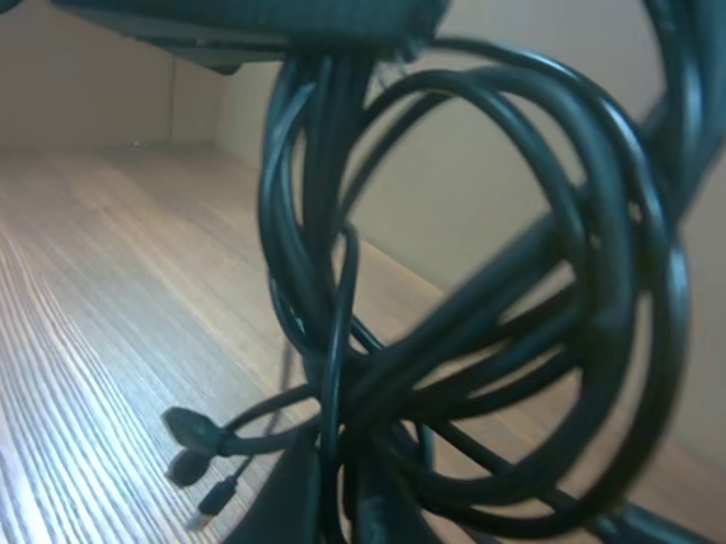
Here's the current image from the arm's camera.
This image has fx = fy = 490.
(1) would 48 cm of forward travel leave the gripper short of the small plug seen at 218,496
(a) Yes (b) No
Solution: b
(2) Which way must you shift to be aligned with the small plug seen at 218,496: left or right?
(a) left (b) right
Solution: a
